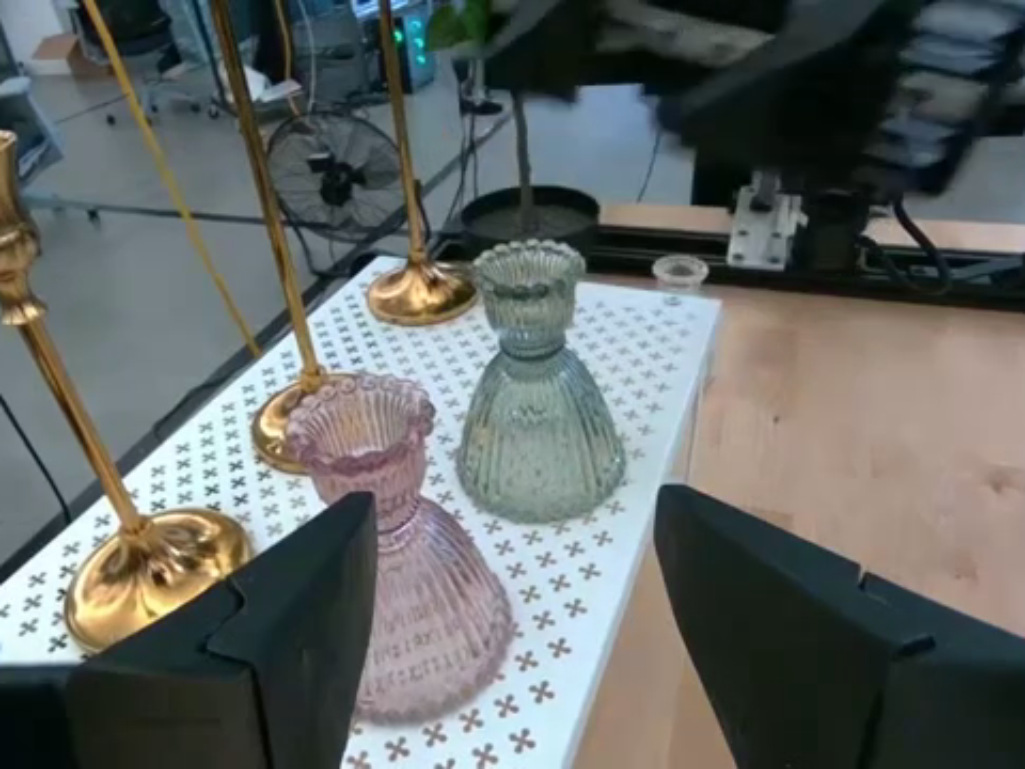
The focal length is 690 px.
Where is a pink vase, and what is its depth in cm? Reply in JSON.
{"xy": [359, 430], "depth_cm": 17.8}
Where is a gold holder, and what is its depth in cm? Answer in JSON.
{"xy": [174, 552], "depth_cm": 24.3}
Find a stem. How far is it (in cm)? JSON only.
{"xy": [530, 210], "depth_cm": 58.7}
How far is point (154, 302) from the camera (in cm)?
264.4
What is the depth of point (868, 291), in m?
0.60
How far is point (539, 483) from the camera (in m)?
0.25
